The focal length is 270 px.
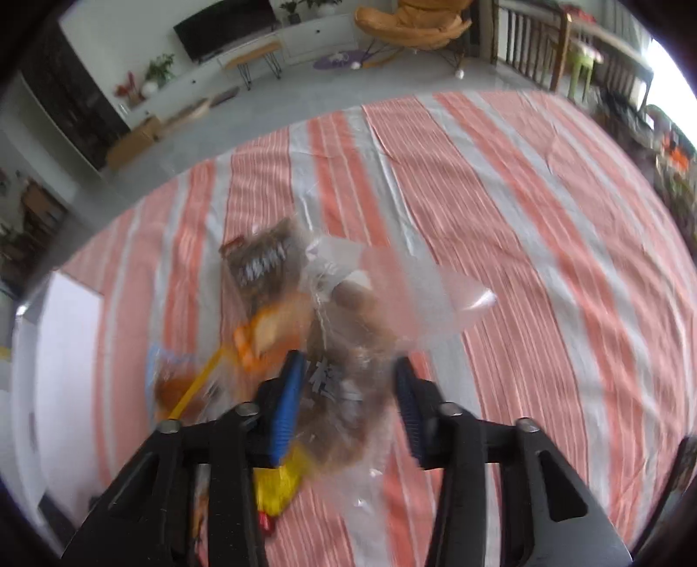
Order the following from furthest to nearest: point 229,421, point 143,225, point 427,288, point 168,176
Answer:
point 168,176
point 143,225
point 427,288
point 229,421

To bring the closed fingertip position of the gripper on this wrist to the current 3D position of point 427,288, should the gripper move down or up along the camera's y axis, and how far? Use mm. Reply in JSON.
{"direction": "up", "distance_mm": 36}

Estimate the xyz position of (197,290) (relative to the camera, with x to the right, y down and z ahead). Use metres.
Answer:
(-0.137, 0.003, 0.226)

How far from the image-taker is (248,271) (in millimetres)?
198

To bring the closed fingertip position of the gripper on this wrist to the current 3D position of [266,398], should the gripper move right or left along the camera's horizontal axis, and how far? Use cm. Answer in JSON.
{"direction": "left", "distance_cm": 2.7}

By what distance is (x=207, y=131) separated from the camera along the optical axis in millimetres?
1533

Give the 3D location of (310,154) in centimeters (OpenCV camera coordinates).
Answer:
(-3.7, -14.9, 27.3)

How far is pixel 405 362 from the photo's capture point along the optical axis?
10.4 cm

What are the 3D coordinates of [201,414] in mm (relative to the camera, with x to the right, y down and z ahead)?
(-103, 92, 160)

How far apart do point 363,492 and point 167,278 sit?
0.882 feet

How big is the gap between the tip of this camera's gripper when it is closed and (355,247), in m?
0.091

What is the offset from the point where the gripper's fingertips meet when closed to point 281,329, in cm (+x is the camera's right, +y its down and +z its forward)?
(-4.1, -1.0, 3.8)

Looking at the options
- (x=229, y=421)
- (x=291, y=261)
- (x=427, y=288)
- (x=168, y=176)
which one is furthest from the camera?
(x=168, y=176)

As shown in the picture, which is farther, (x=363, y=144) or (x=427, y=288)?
(x=363, y=144)

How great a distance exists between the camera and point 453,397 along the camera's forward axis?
14.9 centimetres

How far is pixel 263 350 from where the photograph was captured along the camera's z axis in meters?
0.165

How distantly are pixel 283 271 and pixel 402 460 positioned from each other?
0.498ft

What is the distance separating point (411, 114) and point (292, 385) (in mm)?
327

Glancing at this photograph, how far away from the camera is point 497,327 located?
0.526 feet

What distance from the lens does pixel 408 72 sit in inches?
50.93

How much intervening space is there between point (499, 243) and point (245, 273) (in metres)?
0.200

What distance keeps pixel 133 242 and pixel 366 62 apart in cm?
194.6

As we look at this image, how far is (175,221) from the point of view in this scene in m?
0.281

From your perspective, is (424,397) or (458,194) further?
(458,194)

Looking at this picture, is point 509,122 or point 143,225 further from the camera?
point 143,225

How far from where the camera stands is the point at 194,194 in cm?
29.5

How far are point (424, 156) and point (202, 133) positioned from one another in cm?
199.6
